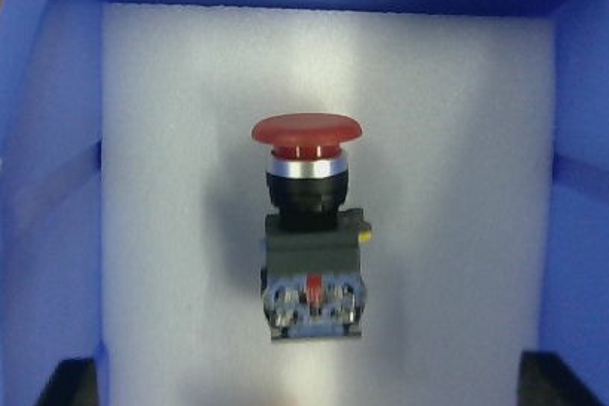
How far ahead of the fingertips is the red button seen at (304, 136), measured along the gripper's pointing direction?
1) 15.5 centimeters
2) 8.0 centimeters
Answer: 2) 8.0 centimeters
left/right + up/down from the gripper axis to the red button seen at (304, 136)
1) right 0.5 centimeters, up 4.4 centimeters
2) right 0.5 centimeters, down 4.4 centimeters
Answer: 1) right 0.5 centimeters, up 4.4 centimeters
